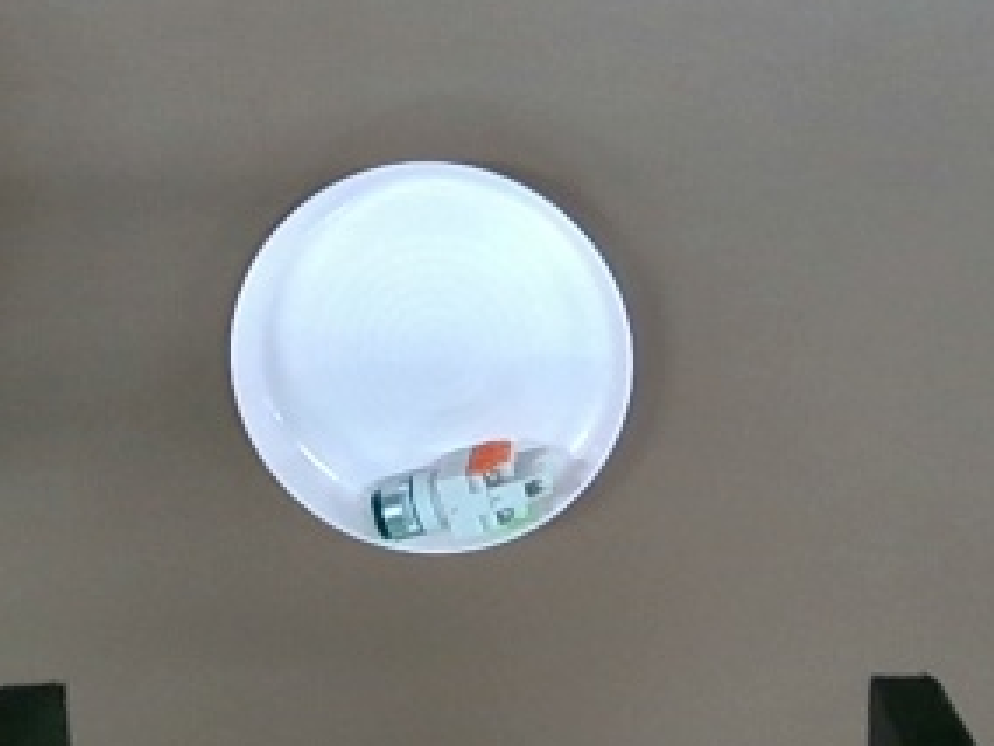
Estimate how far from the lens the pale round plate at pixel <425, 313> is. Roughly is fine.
about 0.63 m
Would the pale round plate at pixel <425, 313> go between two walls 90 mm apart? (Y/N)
N
